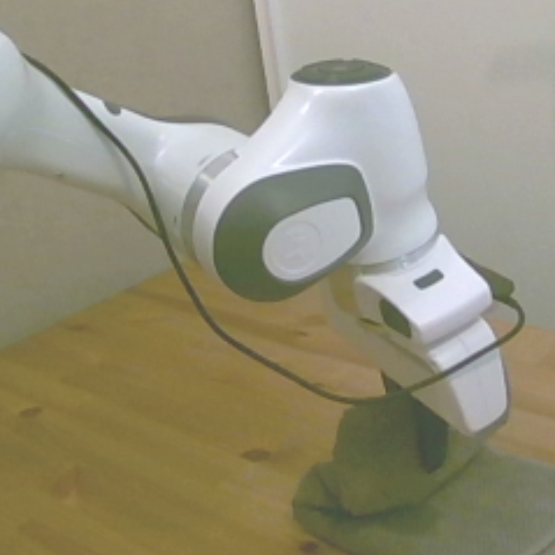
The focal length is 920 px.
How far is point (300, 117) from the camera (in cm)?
58.2
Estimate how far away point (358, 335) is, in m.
0.732
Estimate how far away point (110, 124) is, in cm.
61.2
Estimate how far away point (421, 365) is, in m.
0.648
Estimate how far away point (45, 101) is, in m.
0.566
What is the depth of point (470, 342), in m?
0.610
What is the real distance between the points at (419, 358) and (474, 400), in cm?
5.6
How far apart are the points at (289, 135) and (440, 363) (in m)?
0.181
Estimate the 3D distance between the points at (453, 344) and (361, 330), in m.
0.131
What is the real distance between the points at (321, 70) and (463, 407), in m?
0.243
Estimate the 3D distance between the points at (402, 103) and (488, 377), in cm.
19.3
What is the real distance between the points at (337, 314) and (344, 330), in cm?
1.5
